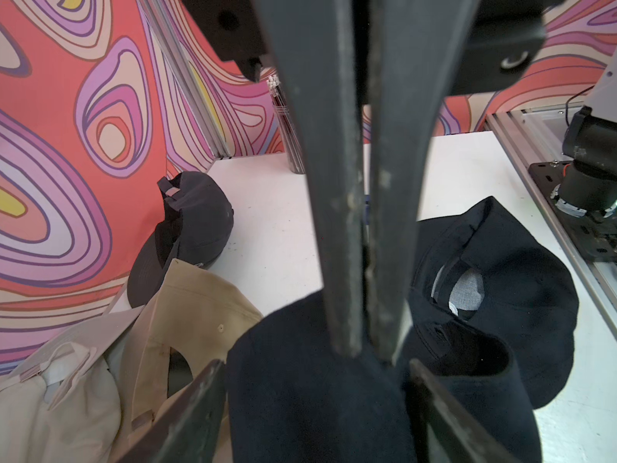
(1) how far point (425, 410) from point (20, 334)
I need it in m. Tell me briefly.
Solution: The Euclidean distance from point (425, 410) to point (20, 334) measures 0.551m.
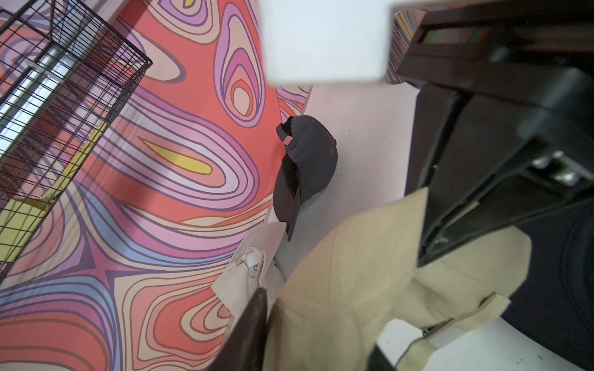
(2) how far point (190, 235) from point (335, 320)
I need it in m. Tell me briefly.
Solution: The Euclidean distance from point (190, 235) to point (335, 320) measures 0.478m.
